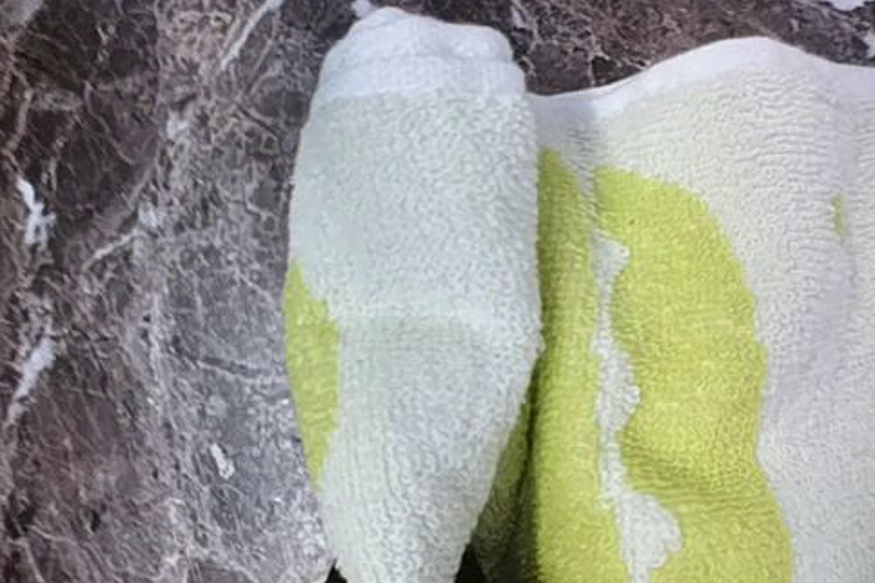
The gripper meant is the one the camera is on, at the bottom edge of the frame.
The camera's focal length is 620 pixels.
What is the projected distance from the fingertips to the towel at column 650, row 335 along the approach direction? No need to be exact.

approx. 1 cm

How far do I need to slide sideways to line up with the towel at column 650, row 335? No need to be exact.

4 cm right

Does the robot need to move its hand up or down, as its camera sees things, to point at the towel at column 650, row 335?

up

